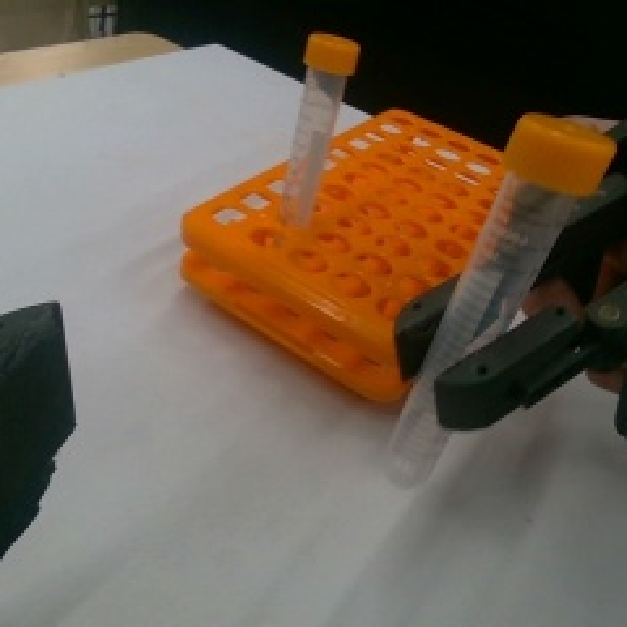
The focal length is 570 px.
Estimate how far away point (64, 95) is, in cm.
43.3
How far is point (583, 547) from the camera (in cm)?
22.8
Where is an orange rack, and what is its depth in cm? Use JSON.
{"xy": [317, 283], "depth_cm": 24.1}
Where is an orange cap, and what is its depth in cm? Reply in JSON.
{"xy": [560, 152], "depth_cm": 11.8}
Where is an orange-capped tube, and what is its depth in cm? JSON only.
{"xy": [333, 53], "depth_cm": 22.4}
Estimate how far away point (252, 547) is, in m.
0.201
